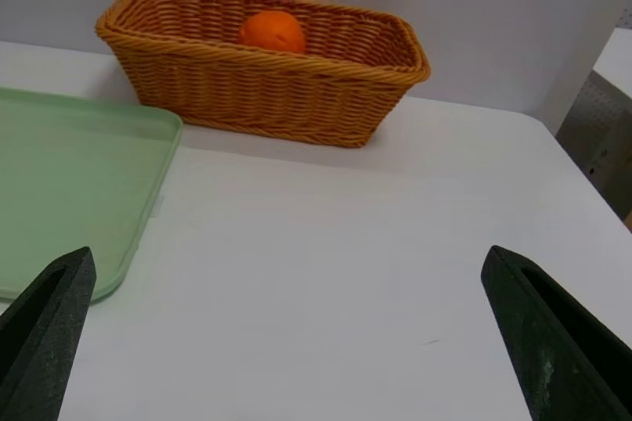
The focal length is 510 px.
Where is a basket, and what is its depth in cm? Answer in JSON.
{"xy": [317, 96], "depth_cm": 44.6}
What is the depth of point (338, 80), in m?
0.425
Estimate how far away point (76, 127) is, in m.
0.458
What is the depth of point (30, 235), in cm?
34.3
